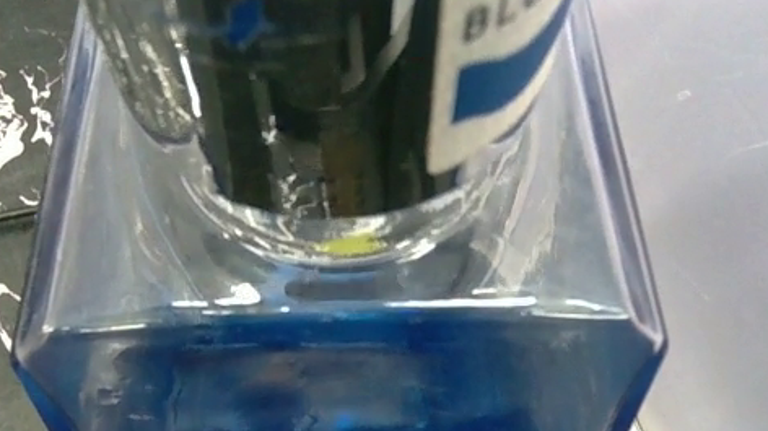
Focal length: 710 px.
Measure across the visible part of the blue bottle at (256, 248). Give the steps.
True size ≈ 5.9 cm
Edge pixels: (34, 248), (643, 248)
Size in pixels = 643 - 34 = 609 px
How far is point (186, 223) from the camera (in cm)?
6.6
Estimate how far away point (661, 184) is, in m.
0.326
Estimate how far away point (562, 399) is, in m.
0.065
